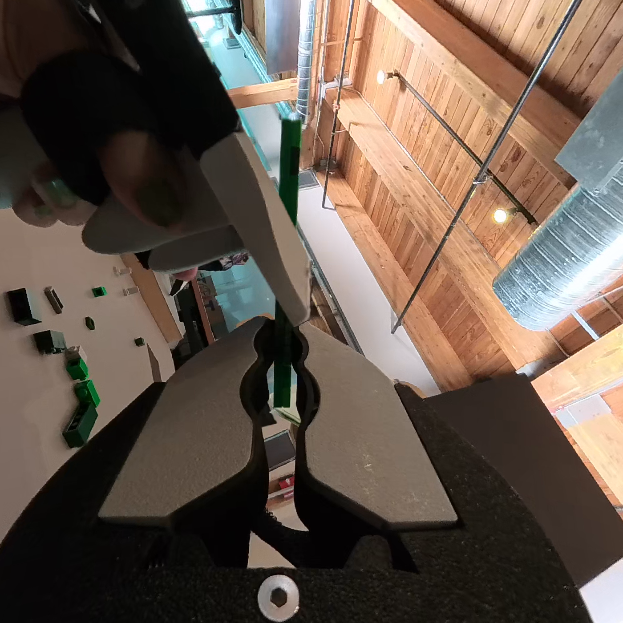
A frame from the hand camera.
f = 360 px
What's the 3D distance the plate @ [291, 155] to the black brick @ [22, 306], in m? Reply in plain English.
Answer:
About 0.15 metres.
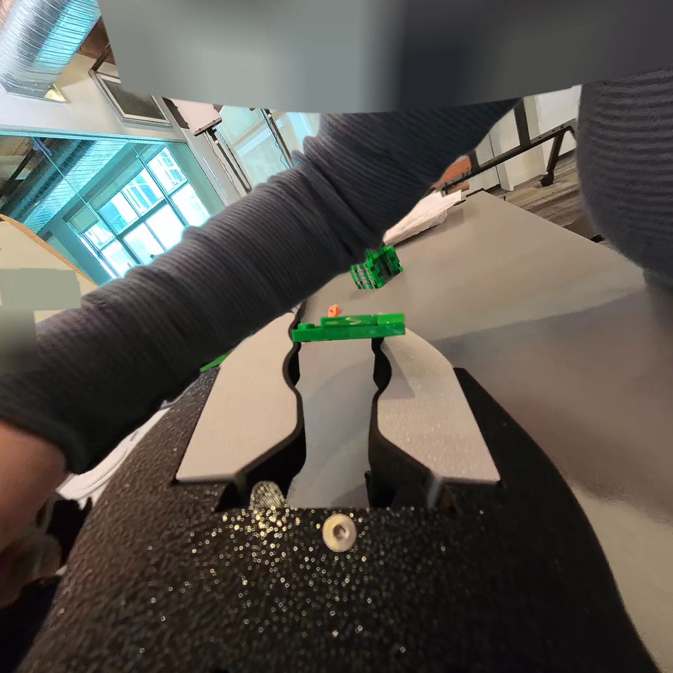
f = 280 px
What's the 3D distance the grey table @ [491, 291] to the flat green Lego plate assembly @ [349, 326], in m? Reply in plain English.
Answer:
About 0.29 metres.
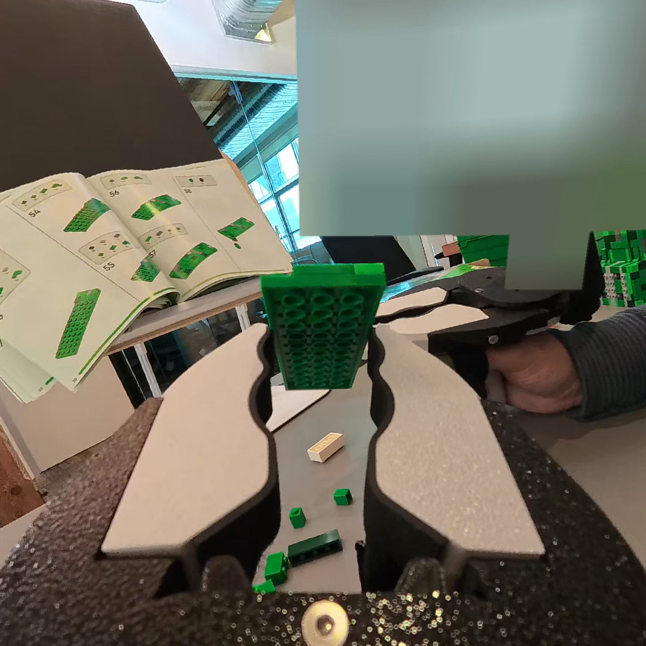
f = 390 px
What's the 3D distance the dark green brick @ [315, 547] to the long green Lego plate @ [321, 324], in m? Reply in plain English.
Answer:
About 0.16 metres.
